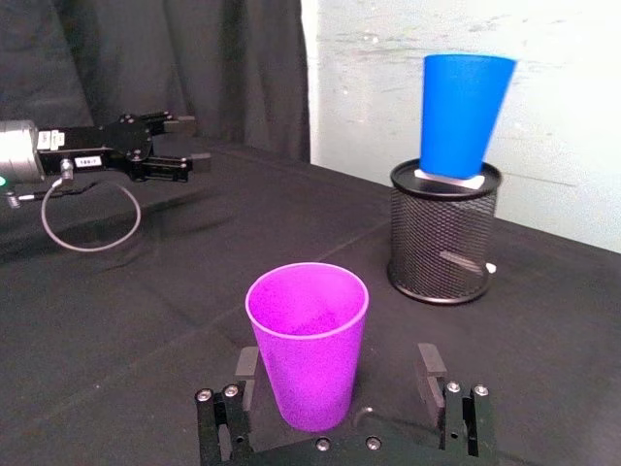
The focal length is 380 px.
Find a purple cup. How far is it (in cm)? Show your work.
Pixel: (307, 306)
Edges: (286, 420), (313, 263)
Span in the image = √((313 - 286)² + (420 - 263)²) = 159 px
True span ≈ 9.1 cm
Distance from the camera = focal length × true span / span in the image = 380 × 9.1 / 159 = 21.7 cm
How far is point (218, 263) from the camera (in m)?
0.386
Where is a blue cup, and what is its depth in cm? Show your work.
Pixel: (464, 89)
Edges: (465, 178), (470, 55)
Span in the image = √((470 - 465)² + (178 - 55)²) = 123 px
True span ≈ 8.3 cm
Distance from the camera = focal length × true span / span in the image = 380 × 8.3 / 123 = 25.6 cm
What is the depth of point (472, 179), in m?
0.286
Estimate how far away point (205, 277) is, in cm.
36.5
